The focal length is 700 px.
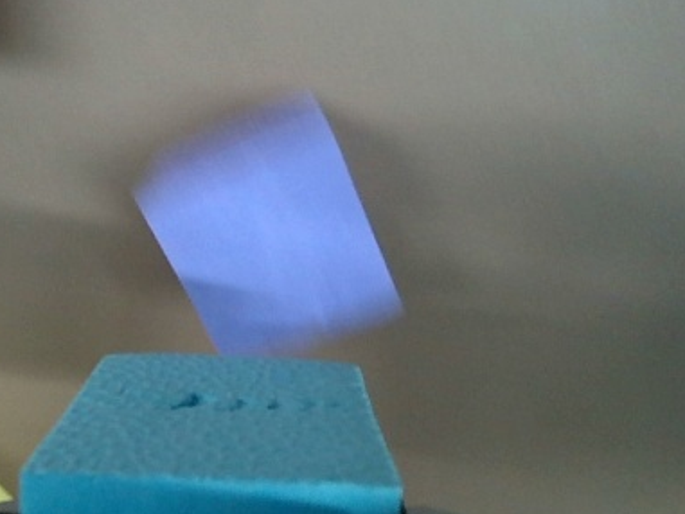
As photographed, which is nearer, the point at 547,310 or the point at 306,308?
the point at 306,308

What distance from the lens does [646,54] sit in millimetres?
258

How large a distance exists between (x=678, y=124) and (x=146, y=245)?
0.204 metres

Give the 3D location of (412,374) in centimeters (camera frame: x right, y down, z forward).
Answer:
(2.8, 4.8, 29.5)

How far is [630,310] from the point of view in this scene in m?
0.296

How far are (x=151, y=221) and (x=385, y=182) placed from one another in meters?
0.102

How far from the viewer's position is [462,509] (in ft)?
1.062

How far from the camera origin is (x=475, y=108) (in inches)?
10.11

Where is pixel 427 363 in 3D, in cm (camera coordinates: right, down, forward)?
(3.4, 4.4, 29.4)

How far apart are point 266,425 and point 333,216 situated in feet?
0.263

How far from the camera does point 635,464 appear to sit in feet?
1.069

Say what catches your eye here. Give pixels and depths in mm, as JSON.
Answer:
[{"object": "blue block", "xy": [211, 480], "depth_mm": 107}]

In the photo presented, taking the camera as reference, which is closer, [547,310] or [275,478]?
[275,478]

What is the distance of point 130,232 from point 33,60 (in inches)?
2.79

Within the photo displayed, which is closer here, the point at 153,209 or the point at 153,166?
the point at 153,209

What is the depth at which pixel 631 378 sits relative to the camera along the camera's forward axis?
309mm

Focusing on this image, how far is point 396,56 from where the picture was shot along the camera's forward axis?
0.246m

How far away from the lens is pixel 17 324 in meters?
0.265
